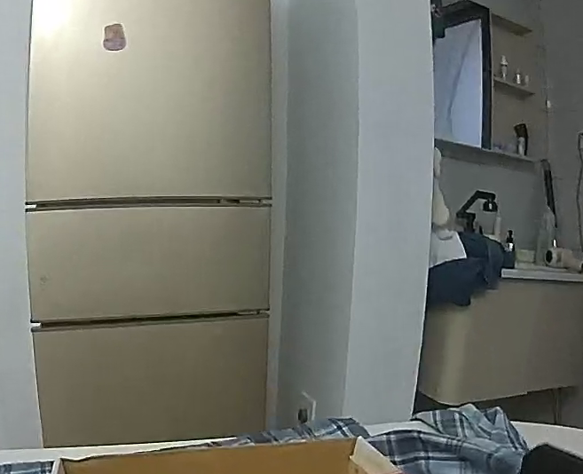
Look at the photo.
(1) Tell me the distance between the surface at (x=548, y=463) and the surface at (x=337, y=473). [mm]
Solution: 293 mm
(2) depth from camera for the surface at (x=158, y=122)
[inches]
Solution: 43.2 in
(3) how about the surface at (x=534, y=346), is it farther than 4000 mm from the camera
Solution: nope
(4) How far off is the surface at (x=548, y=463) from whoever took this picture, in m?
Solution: 0.148 m
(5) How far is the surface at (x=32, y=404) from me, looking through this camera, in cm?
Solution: 147.3 cm
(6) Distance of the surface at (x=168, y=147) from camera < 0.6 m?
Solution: nope
